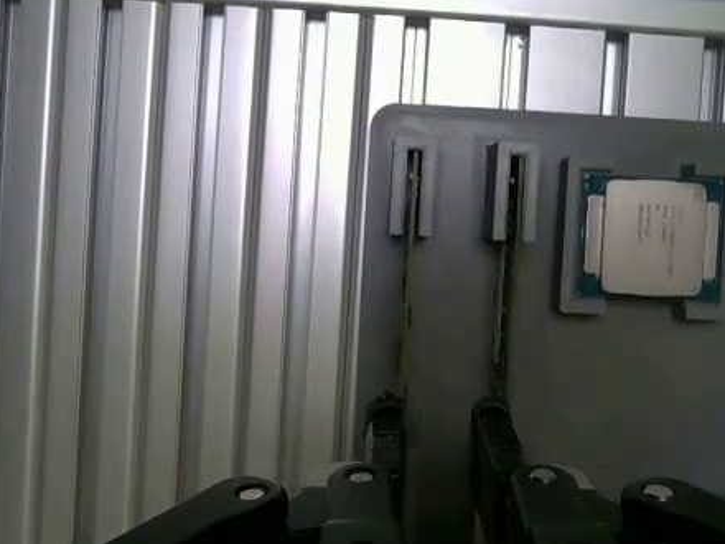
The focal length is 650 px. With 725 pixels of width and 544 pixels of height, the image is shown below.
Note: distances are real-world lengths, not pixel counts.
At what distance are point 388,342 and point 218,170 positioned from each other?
0.094m

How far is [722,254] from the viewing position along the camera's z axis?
233 mm

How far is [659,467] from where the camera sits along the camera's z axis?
0.250m

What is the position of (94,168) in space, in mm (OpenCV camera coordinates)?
(-106, -41, 257)

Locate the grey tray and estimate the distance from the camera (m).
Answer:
(635, 389), 0.248 m

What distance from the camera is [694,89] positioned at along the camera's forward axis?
0.806 feet

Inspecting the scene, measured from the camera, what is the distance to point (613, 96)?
9.85 inches

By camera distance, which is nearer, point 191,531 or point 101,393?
point 191,531

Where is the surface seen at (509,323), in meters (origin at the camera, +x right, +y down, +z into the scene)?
(0.056, 0.019, 0.246)

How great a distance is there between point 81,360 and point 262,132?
11.5 centimetres

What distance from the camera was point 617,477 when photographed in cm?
25.1

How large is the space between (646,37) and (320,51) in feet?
0.423

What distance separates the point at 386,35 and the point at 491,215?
8.4cm

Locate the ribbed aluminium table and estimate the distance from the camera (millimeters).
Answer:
(106,257), 260 millimeters

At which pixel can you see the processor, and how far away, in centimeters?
[654,241], 23.0 centimeters

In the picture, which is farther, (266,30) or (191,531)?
(266,30)

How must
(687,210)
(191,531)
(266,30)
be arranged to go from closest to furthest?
(191,531) → (687,210) → (266,30)

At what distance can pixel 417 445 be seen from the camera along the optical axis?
9.91 inches

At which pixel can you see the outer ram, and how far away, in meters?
(406,309), 0.239 meters

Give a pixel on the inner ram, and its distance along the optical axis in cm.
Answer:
(503, 297), 24.0 cm

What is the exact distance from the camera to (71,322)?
0.261 meters

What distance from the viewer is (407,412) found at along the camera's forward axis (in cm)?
25.1
